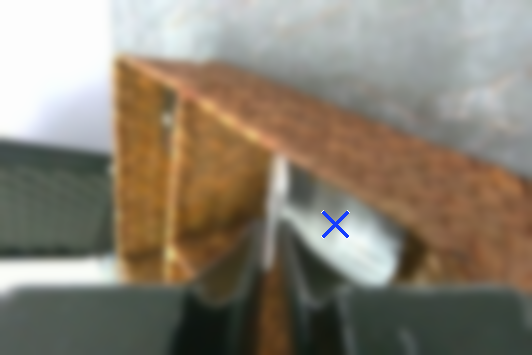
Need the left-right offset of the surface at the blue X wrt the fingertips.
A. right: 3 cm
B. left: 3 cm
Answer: A.
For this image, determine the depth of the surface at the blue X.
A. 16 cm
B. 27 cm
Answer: A.
